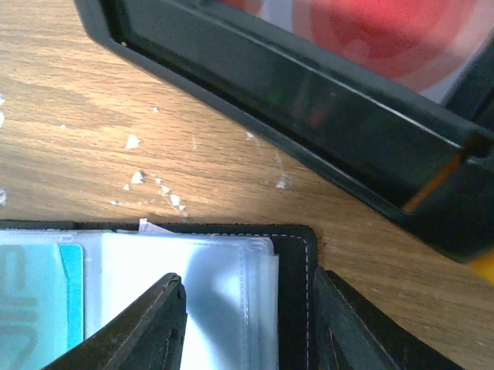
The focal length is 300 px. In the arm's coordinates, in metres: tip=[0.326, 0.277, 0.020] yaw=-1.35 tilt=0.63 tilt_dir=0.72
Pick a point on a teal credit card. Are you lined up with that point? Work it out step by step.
Teal credit card: at (42, 284)
Going straight down, the gripper lands at: (249, 289)
Gap right in the image: about -0.086 m
Gap up in the image: about -0.003 m
Image right, in the arm's axes = (cos(yaw), sin(yaw)) = (cos(-1.35), sin(-1.35)) = (0.219, -0.976)
Image up, in the arm's axes = (-sin(yaw), cos(yaw)) = (0.976, 0.219)
Move = gap right * image right + gap up * image up = -0.086 * (0.219, -0.976) + (-0.003) * (0.976, 0.219) = (-0.022, 0.083) m
Target = tip + move = (0.326, 0.277) + (-0.022, 0.083) = (0.304, 0.360) m
Length of the move = sqrt((-0.022)^2 + 0.083^2) = 0.086 m
Lined up (within 0.02 m)? 0.086 >= 0.02, so no
